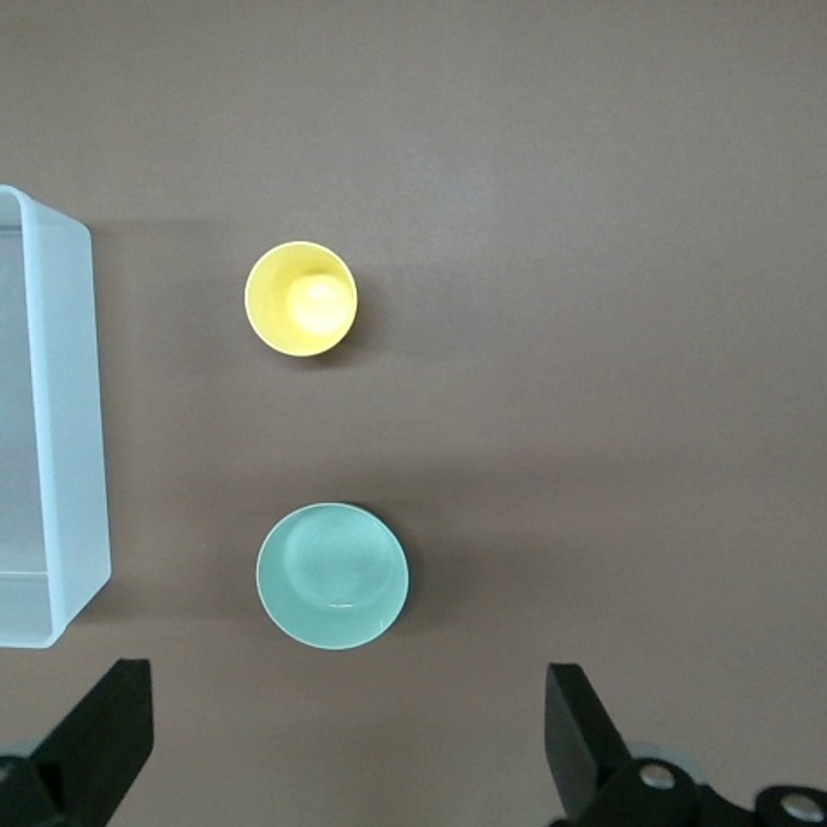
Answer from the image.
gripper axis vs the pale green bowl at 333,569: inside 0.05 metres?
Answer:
Nope
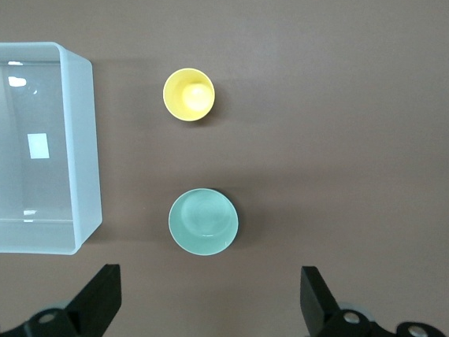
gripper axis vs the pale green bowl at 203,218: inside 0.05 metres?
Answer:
Nope
